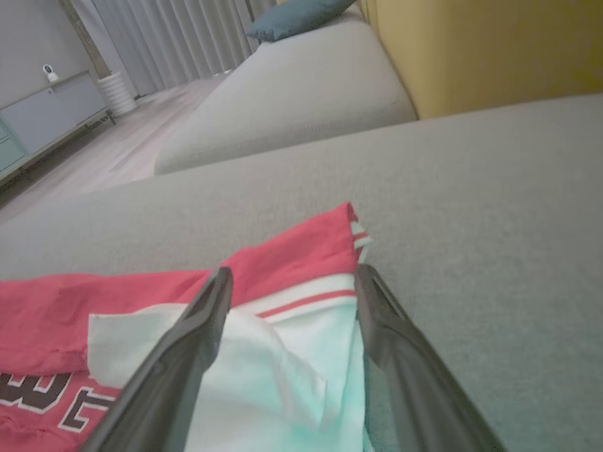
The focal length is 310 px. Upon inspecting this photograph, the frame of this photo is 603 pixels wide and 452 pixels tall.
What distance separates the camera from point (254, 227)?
0.271 metres

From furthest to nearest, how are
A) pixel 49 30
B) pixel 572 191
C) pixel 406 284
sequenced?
pixel 49 30 → pixel 572 191 → pixel 406 284

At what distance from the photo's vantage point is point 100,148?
237.4 cm

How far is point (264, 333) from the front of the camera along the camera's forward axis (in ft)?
0.452

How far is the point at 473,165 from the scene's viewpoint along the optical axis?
27.3 centimetres

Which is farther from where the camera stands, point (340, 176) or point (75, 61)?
point (75, 61)

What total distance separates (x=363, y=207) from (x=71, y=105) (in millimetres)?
3116

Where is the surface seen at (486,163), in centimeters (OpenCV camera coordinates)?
(15.6, -5.3, 27.0)

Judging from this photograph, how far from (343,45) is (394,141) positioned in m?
0.777

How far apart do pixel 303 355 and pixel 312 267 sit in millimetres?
49

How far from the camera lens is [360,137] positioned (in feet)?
1.243

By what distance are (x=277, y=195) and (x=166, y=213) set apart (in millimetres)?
133

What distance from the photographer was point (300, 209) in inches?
10.83

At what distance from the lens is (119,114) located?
10.257 ft

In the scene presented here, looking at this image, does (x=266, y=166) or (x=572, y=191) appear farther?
(x=266, y=166)

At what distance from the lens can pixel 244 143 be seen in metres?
0.617

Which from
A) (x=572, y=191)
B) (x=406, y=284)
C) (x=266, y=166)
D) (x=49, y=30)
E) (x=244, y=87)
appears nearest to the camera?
(x=406, y=284)

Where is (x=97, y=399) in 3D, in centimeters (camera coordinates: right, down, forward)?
(-12.8, 10.9, 17.8)

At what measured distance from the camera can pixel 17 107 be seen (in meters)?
2.054

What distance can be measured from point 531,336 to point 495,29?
1.424ft

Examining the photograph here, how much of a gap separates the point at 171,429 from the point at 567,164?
31.3 cm

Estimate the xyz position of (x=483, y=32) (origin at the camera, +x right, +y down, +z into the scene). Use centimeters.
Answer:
(24.0, -25.5, 42.8)

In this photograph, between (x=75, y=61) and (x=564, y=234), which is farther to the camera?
(x=75, y=61)
